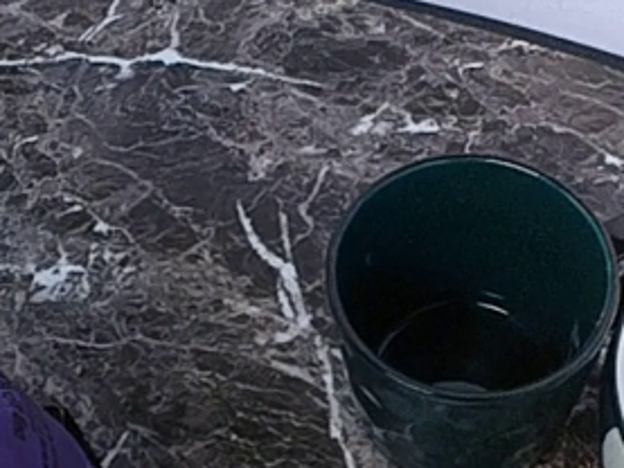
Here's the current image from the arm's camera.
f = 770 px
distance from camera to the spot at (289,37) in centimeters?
44.2 cm
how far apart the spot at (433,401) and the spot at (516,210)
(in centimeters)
8.2 cm
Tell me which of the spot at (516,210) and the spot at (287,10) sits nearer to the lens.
the spot at (516,210)
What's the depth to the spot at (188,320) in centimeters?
33.0 cm
